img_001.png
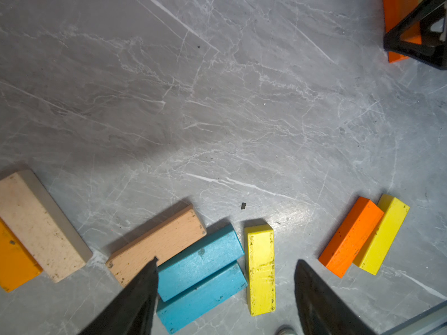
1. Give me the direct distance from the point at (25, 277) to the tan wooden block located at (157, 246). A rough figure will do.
11 centimeters or so.
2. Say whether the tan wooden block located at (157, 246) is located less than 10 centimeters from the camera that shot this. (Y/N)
N
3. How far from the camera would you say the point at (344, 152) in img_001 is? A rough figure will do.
21 centimeters from the camera.
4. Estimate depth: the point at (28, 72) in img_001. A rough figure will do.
The depth is 15 centimeters.
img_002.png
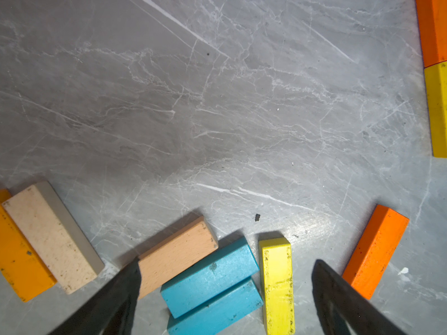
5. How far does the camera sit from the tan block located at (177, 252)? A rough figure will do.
It's roughly 17 centimeters from the lens.
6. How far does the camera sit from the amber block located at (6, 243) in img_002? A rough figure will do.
Its depth is about 16 centimeters.
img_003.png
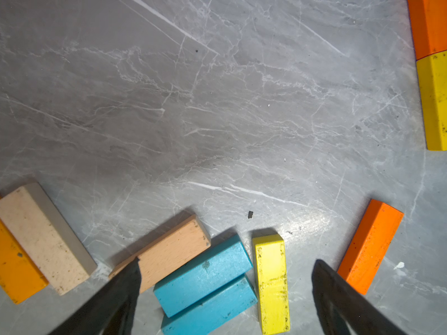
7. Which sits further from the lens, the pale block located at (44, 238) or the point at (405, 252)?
The point at (405, 252) lies farther out.
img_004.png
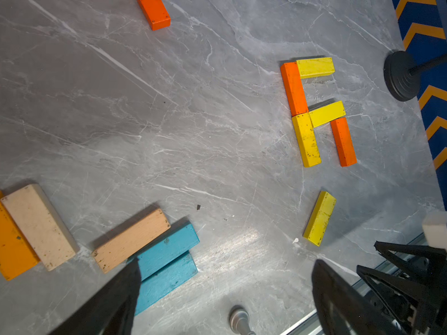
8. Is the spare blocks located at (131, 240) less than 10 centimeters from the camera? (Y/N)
N
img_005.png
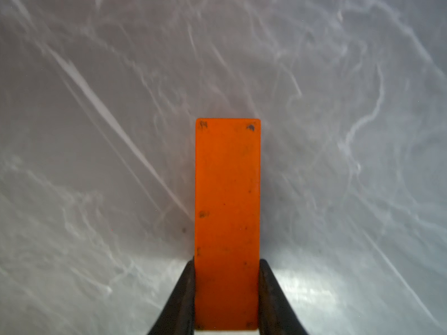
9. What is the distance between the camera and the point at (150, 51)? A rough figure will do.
About 10 centimeters.
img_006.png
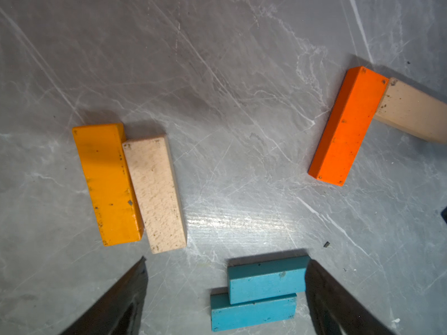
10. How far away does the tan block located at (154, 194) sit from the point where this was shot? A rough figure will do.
Somewhere near 14 centimeters.
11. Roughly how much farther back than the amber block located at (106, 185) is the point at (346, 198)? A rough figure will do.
5 centimeters more distance.
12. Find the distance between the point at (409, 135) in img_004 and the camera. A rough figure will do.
Somewhere near 45 centimeters.
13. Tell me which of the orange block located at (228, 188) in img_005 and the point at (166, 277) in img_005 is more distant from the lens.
The point at (166, 277) in img_005, I'd say.
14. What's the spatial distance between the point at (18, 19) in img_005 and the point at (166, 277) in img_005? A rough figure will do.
I get 15 centimeters.
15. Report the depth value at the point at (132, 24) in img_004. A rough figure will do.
Somewhere near 27 centimeters.
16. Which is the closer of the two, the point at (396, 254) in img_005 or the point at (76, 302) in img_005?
The point at (396, 254) in img_005 is closer to the camera.
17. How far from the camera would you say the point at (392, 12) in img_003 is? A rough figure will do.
About 18 centimeters from the camera.
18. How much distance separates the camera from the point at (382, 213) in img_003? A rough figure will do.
I'd estimate 19 centimeters.
